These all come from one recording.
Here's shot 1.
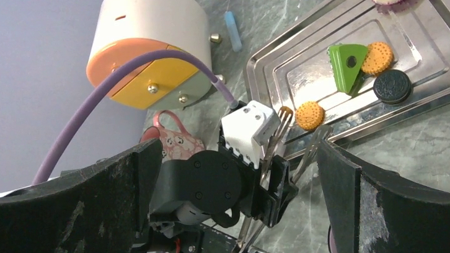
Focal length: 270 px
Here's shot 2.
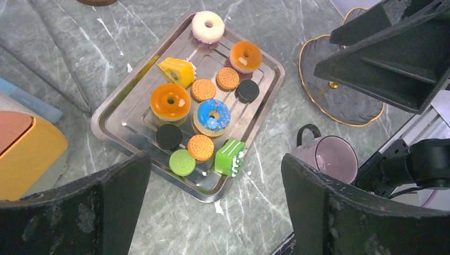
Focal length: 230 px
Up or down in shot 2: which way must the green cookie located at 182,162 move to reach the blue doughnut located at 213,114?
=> Up.
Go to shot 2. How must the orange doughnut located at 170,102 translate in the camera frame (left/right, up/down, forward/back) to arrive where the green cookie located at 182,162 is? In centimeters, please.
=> 2.3 cm right, 10.5 cm down, 1.5 cm back.
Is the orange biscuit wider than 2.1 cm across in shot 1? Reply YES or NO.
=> YES.
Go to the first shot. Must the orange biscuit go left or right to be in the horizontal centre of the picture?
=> Left.
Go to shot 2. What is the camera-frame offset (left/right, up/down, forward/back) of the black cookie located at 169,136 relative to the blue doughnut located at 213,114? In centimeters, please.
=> 7.6 cm left, 3.9 cm down, 3.5 cm back.
